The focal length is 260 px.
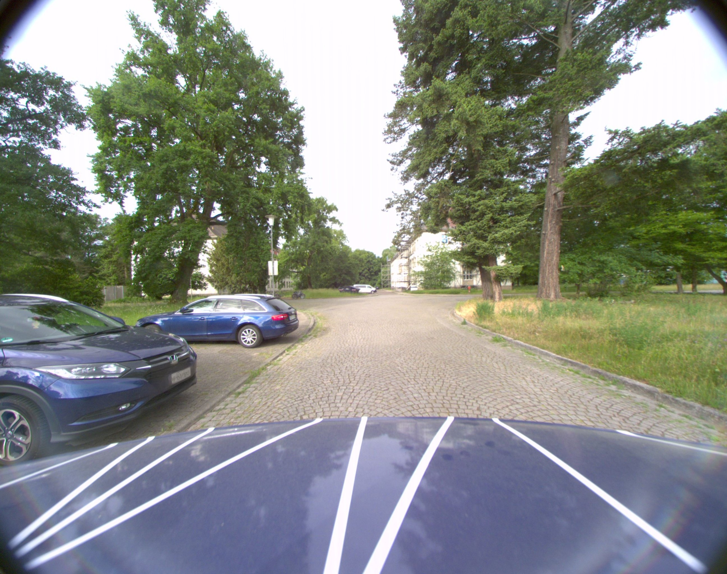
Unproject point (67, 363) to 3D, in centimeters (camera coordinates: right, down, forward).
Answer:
(-309, 77, 265)

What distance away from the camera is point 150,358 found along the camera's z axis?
3158mm

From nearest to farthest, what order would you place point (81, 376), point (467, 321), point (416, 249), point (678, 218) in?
point (81, 376)
point (467, 321)
point (678, 218)
point (416, 249)

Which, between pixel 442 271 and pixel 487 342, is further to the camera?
pixel 442 271

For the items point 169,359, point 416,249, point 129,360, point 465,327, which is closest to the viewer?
point 129,360

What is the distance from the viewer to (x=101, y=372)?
2631mm

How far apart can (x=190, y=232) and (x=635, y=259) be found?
2713 centimetres

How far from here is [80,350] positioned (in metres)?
3.02

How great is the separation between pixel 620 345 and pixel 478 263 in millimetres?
11025

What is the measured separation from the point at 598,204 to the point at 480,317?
290 inches

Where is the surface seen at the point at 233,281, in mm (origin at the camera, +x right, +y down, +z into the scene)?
(-20474, -1254, 39740)

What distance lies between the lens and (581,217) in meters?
15.0

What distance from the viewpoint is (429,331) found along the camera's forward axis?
9.26 metres

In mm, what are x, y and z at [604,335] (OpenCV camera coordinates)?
(5500, 1055, 5858)

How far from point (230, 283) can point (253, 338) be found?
37.4 meters

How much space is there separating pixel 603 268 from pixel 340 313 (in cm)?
1351

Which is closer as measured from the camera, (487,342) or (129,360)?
(129,360)

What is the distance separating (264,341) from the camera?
22.5 feet

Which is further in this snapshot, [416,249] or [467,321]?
[416,249]

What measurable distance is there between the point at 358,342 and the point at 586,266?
13408 millimetres

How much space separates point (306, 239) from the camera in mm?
55737

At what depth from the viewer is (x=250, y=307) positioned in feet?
23.2

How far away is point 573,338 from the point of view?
19.7 feet
